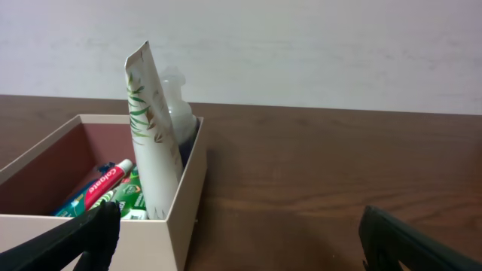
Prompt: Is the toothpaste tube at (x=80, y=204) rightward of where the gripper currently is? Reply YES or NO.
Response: NO

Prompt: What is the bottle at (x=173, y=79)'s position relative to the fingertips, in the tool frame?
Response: 74 millimeters left, 14 millimeters up and 202 millimeters forward

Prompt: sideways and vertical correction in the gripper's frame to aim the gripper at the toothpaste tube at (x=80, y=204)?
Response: 202 millimeters left and 138 millimeters down

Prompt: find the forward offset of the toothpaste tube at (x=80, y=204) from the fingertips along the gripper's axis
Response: 170 millimeters

